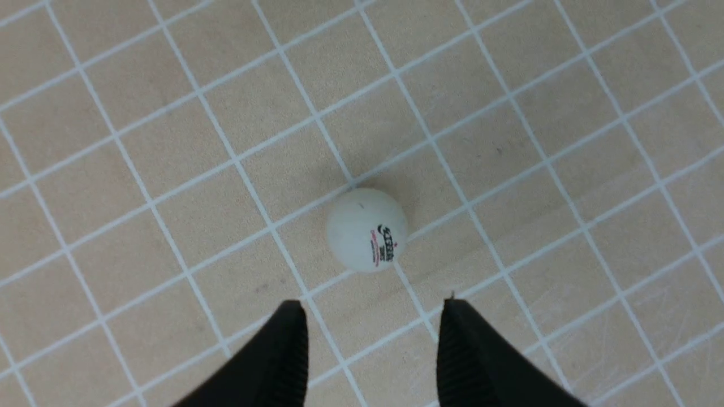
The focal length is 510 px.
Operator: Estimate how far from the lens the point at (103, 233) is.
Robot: approx. 10.2 in
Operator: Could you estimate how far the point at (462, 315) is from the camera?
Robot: approx. 4.1 in
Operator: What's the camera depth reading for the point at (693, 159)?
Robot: approx. 10.7 in
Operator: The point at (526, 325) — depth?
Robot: approx. 10.4 in
